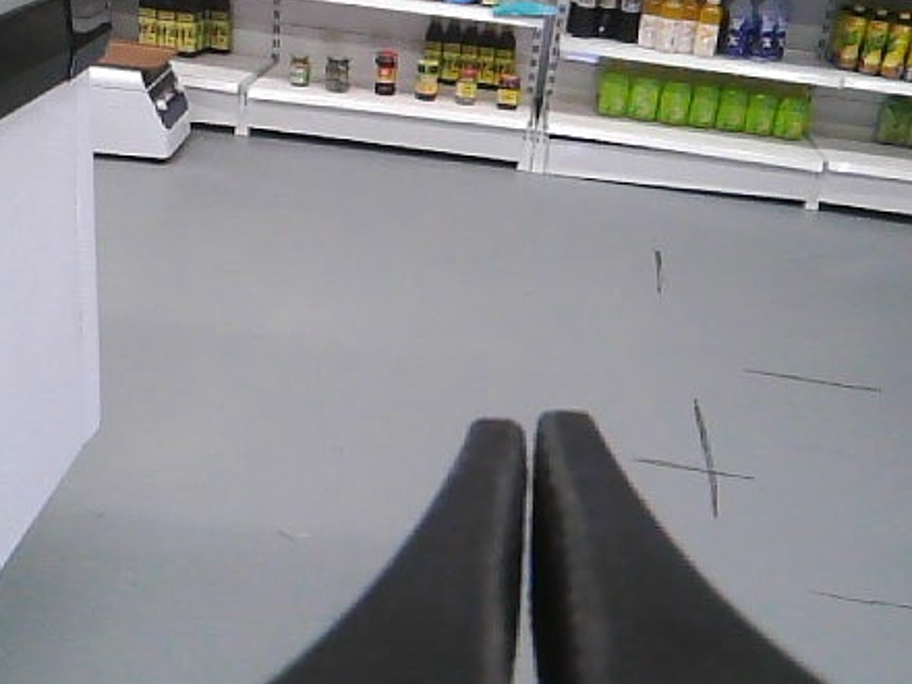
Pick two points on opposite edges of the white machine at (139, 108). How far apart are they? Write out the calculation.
True size ≈ 32.4 cm
Endpoints: (139, 46), (139, 156)
Apparent size = 156 - 46 = 110 px
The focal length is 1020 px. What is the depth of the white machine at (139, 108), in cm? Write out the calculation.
Distance from the camera = focal length · true size / apparent size = 1020 · 32.4 / 110 = 300.4 cm
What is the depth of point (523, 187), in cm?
309.0
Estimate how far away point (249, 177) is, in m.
2.874
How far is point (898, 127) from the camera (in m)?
3.496
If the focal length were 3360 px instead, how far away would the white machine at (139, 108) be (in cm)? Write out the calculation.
Distance from the camera = focal length · true size / apparent size = 3360 · 32.4 / 110 = 989.7 cm
